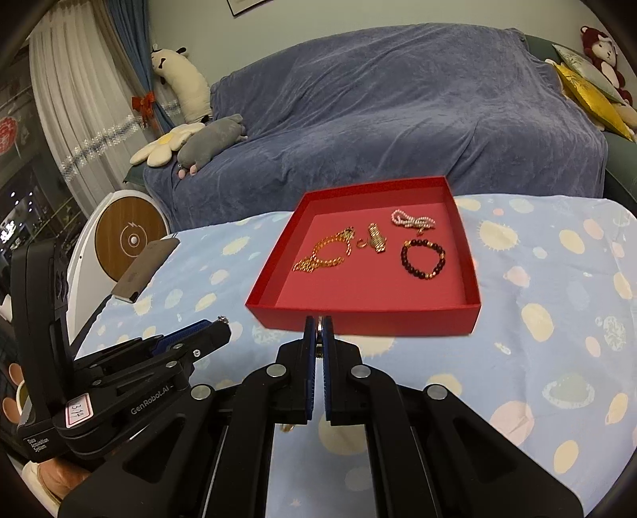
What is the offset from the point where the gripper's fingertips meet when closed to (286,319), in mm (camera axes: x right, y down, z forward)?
(-36, 29, 128)

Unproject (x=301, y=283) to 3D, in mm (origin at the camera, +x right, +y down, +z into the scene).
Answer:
(-24, 34, 331)

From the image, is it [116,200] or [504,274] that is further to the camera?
[116,200]

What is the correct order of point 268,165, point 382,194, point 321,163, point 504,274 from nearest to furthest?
point 504,274
point 382,194
point 321,163
point 268,165

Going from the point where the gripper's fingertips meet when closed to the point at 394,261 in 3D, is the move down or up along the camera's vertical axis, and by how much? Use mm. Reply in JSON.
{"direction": "up", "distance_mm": 33}

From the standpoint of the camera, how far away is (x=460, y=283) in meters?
0.24

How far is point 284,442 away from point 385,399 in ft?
0.60

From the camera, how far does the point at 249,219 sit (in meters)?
0.50

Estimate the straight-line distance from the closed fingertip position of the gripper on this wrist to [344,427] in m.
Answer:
0.13

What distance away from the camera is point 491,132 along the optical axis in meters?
0.58

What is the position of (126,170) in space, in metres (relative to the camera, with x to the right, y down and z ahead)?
(-1.262, -0.578, 1.156)

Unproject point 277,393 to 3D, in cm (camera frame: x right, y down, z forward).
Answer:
(-1.4, 4.5, 7.3)

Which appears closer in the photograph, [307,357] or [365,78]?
[307,357]

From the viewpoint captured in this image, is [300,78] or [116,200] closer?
[116,200]

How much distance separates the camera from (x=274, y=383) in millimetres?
73

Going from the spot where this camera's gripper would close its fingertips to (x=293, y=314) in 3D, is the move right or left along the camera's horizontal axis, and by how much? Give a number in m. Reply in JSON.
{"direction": "left", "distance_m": 0.027}

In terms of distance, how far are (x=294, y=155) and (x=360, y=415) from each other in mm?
903

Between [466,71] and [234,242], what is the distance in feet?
4.14

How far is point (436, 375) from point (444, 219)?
230 mm

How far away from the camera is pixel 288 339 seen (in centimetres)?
27.1

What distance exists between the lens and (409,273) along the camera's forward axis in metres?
0.28

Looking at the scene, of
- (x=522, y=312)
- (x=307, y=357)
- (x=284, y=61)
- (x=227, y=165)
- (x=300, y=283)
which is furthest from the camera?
(x=284, y=61)

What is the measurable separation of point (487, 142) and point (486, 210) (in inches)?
19.60

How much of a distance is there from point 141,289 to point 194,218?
76.0 centimetres

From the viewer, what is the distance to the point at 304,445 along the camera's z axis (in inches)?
6.87

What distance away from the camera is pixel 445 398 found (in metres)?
0.06

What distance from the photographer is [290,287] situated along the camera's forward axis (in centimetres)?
33.0
